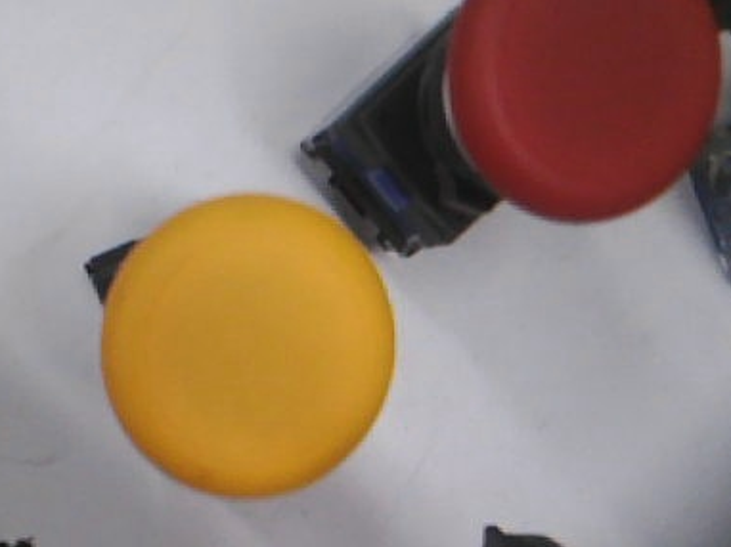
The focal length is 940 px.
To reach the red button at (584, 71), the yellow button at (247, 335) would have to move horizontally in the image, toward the right.
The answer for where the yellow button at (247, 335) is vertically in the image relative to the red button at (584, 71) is down.
